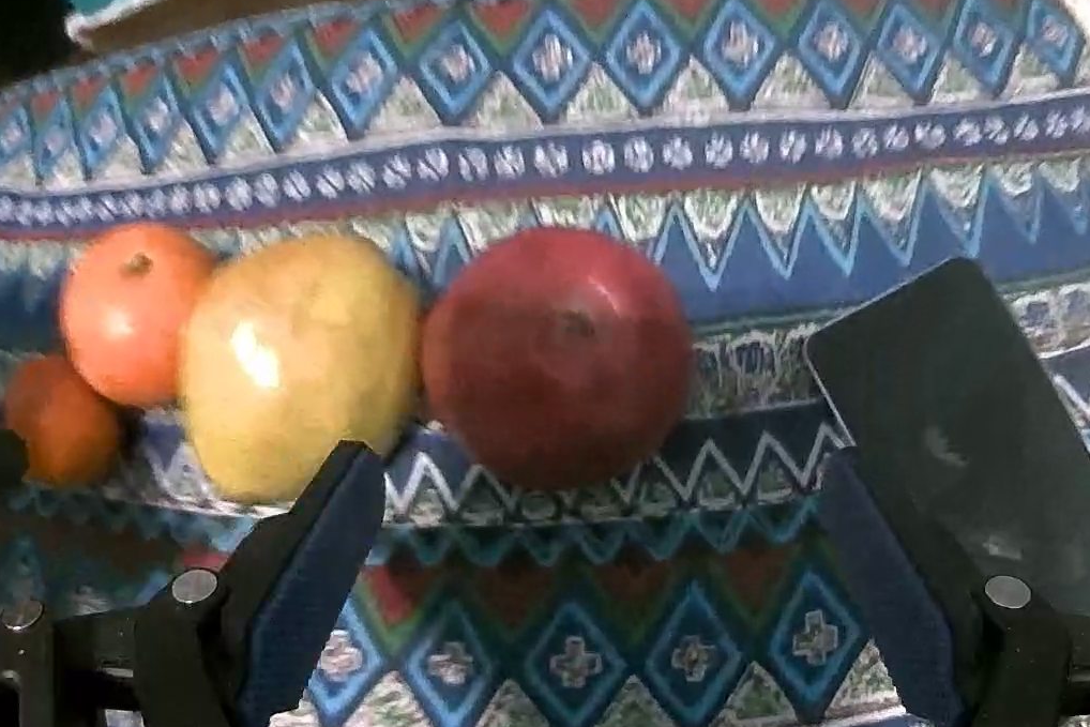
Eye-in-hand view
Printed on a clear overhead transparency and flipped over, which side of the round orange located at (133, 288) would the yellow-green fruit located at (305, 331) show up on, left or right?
left
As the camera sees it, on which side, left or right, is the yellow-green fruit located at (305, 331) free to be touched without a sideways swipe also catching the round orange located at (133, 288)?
right
